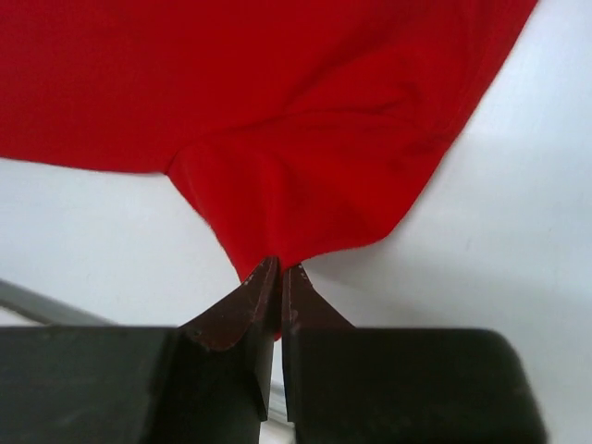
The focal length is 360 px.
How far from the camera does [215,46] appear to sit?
25.1 cm

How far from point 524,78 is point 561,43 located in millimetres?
21

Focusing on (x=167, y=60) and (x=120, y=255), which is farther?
(x=120, y=255)

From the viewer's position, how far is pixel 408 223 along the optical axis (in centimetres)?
22.3

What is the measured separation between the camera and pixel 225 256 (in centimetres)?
27.4

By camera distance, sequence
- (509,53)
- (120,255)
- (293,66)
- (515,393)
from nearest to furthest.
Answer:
(515,393) < (509,53) < (293,66) < (120,255)

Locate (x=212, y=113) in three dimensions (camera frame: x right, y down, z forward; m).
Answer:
(-0.061, -0.083, 0.262)

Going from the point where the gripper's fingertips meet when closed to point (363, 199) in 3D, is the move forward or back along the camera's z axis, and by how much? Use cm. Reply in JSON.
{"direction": "forward", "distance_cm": 7.4}

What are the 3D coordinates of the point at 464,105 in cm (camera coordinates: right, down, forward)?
(9.3, -6.7, 19.9)

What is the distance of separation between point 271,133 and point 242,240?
7.5 cm

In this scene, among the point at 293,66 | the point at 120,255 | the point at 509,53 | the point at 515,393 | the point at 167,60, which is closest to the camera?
the point at 515,393

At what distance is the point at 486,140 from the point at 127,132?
0.263 m

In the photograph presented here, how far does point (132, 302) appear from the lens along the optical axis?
31.7 cm

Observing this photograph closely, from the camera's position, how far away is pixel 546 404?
0.688 feet

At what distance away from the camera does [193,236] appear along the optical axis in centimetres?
28.1

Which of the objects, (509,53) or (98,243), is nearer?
(509,53)

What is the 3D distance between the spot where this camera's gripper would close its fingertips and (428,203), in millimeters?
114

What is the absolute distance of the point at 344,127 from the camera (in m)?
0.223

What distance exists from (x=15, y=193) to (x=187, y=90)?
0.740 feet

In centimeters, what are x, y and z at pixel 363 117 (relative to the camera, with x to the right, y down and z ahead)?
(4.0, -6.6, 21.8)

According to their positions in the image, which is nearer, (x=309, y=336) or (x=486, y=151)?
(x=309, y=336)

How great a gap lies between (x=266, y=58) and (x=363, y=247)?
0.139 meters

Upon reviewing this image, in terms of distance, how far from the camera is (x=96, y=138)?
0.306 meters

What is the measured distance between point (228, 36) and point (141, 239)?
172 millimetres

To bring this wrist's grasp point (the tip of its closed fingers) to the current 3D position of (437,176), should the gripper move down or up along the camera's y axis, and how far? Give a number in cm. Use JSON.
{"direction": "up", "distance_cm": 4.7}

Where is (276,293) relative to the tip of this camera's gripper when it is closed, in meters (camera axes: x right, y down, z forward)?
(0.000, 0.005, -0.031)

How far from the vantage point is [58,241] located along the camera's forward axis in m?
0.341
